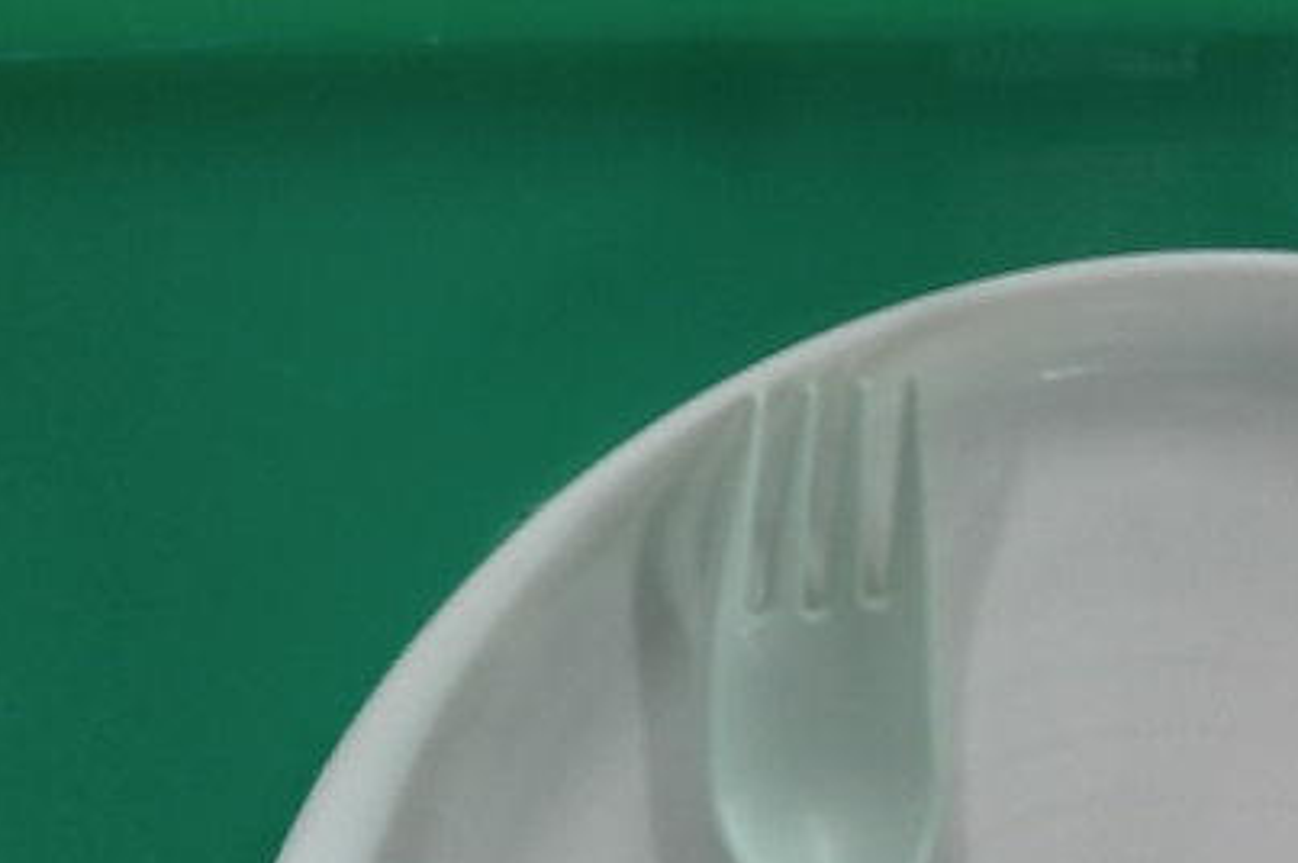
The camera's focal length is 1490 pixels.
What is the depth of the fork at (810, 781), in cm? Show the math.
Real span: about 2.3 cm
Edge pixels: (709, 784), (938, 779)
Apparent span = sqrt((938 - 709)^2 + (784 - 779)^2) = 229 px
Depth = focal length * real span / apparent span = 1490 * 2.3 / 229 = 15.0 cm
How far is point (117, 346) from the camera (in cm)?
14.9
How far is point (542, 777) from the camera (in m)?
0.15
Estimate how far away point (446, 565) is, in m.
0.15
